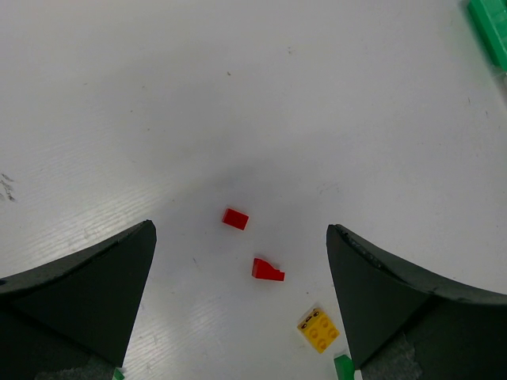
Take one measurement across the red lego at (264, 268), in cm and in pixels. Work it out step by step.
Physical size ≈ 3.4 cm
Edges: (252, 267), (284, 272)
Size in pixels = √((284 − 252)² + (272 − 267)²) = 32 px
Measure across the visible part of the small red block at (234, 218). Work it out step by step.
Physical size ≈ 2.6 cm
Edges: (224, 214), (247, 223)
Size in pixels = √((247 − 224)² + (223 − 214)²) = 25 px
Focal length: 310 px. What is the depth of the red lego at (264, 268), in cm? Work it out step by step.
Depth = focal length × physical size / size in pixels = 310 × 3.4 / 32 = 32.9 cm
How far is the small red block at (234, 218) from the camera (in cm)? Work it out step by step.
Depth = focal length × physical size / size in pixels = 310 × 2.6 / 25 = 32.2 cm
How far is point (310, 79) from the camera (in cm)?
37.1
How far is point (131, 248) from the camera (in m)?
0.12
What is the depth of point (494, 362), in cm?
5.2
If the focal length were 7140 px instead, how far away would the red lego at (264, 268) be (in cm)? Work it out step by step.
Depth = focal length × physical size / size in pixels = 7140 × 3.4 / 32 = 758.6 cm
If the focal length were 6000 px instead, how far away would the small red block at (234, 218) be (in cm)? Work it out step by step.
Depth = focal length × physical size / size in pixels = 6000 × 2.6 / 25 = 624.0 cm
